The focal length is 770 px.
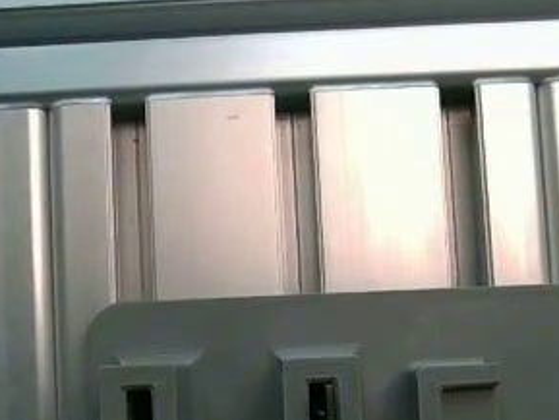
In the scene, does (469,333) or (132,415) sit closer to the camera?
(132,415)

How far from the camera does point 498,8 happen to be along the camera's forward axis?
194mm

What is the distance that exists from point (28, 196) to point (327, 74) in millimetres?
77

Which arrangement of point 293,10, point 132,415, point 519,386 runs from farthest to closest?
point 293,10, point 519,386, point 132,415

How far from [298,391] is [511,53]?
9.7 cm

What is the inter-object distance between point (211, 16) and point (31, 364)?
9.4cm

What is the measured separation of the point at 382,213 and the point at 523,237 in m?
0.03

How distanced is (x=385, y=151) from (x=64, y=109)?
7.7 cm

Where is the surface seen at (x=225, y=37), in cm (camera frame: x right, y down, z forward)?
(-1.3, -4.0, 19.1)

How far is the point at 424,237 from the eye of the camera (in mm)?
182

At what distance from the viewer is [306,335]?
0.17 meters

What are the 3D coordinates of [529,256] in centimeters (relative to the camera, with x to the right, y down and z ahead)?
(5.9, 1.1, 18.2)

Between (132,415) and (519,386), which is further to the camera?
(519,386)

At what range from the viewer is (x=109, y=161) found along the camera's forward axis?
0.19 metres

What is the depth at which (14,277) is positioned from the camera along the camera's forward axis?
18.0 cm

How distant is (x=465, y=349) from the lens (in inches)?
6.76

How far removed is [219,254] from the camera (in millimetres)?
181

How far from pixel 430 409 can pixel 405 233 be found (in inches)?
1.71

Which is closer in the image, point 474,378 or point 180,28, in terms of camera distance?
point 474,378

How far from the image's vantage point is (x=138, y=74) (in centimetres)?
18.9

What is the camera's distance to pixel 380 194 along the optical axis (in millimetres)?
184

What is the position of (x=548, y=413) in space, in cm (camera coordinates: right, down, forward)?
(6.1, 4.6, 16.9)

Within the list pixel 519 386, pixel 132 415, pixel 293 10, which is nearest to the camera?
pixel 132 415
